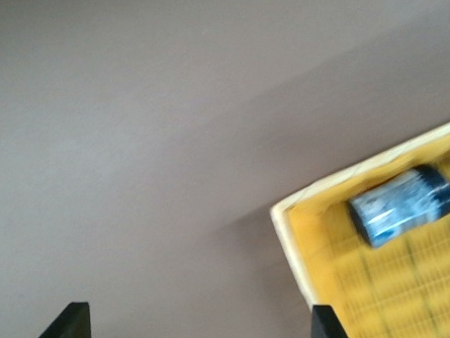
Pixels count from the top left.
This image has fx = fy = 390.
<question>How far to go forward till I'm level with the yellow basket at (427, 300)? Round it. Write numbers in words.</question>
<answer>eight inches</answer>
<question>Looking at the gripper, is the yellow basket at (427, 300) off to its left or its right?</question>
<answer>right</answer>
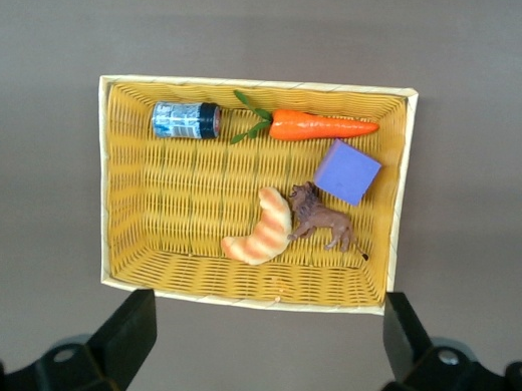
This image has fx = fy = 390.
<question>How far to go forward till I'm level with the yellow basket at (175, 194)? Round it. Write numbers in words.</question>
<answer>sixteen inches</answer>
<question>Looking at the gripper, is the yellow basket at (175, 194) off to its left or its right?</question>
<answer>left</answer>
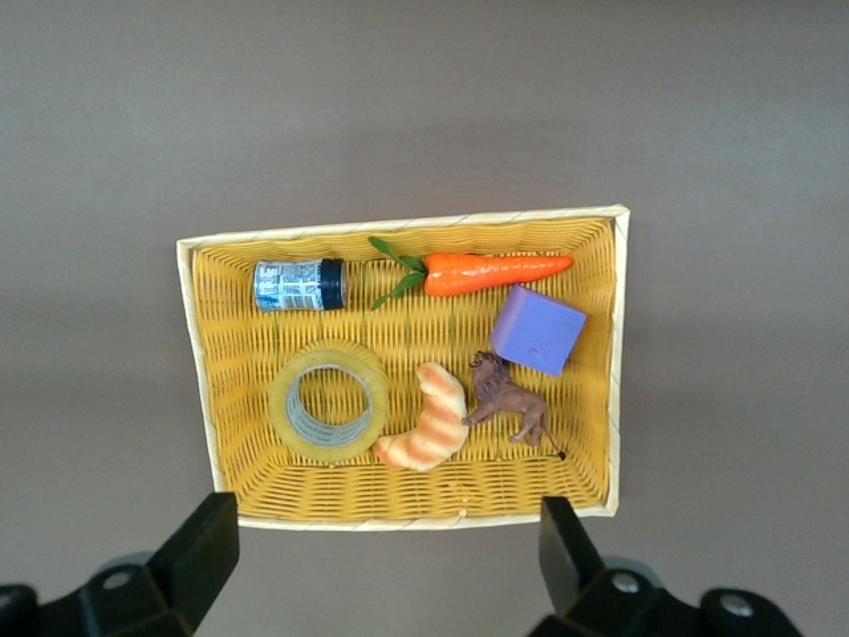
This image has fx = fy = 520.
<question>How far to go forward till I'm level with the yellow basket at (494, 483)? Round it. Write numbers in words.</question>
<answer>thirteen inches</answer>
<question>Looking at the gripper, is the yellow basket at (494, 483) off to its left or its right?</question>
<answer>right</answer>
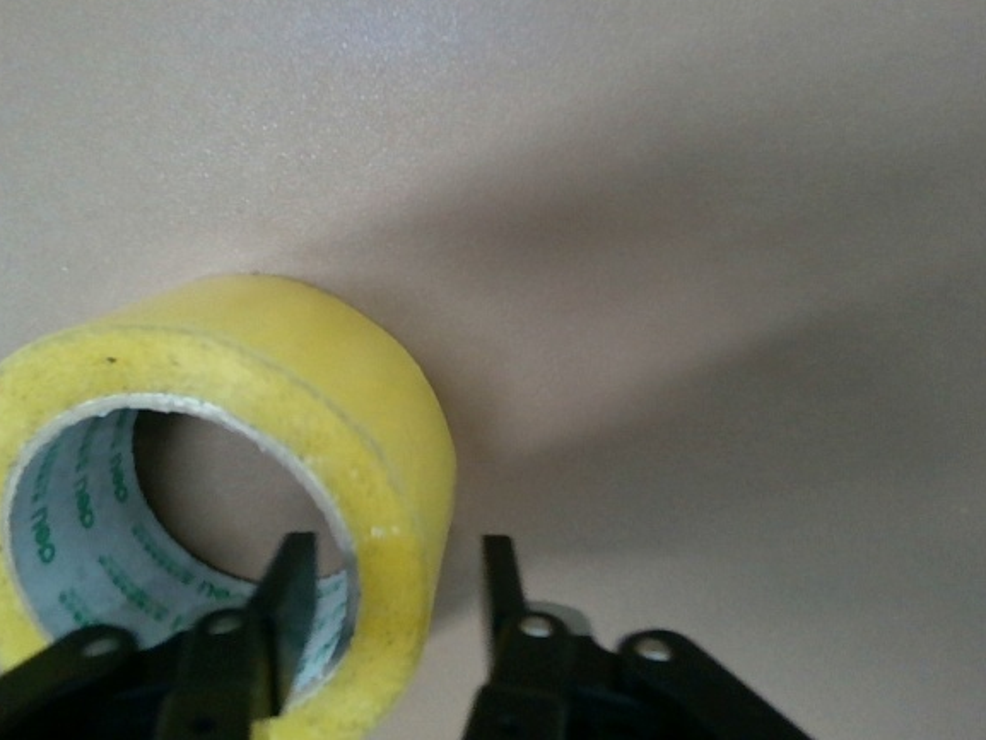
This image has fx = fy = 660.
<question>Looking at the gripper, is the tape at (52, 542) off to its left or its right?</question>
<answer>left</answer>
